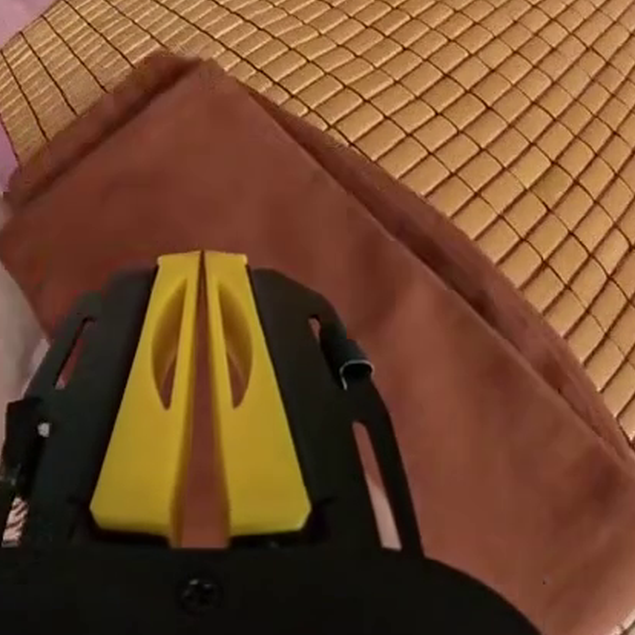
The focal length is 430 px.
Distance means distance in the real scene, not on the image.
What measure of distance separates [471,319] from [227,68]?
29.9 cm

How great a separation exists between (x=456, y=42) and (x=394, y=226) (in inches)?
8.89

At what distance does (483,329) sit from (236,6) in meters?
0.39

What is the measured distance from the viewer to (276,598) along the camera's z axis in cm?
4.9

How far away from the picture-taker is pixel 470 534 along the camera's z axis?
0.21m

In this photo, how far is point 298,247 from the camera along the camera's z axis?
0.25m

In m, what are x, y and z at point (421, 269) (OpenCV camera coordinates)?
(0.059, -0.026, 0.246)

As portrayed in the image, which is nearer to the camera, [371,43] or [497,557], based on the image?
[497,557]

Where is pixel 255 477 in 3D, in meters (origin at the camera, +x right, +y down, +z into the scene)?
(-0.009, 0.026, 0.068)

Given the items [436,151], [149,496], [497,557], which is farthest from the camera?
[436,151]

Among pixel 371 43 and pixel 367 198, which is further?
pixel 371 43

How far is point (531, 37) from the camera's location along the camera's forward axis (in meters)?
0.34

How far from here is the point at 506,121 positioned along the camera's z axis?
32.1cm

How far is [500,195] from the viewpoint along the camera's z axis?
304 millimetres

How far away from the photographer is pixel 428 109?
1.060 ft

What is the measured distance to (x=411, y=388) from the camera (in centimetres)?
23.5

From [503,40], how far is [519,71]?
3.8 cm

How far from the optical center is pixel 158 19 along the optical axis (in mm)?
374

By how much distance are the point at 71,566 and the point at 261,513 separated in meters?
0.03

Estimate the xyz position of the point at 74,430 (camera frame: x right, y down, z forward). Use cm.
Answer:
(-4.1, 2.1, 6.6)

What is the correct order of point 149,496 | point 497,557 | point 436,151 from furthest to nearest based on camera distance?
point 436,151
point 497,557
point 149,496

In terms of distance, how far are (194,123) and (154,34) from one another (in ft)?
0.72

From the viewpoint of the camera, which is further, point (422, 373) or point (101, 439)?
point (422, 373)
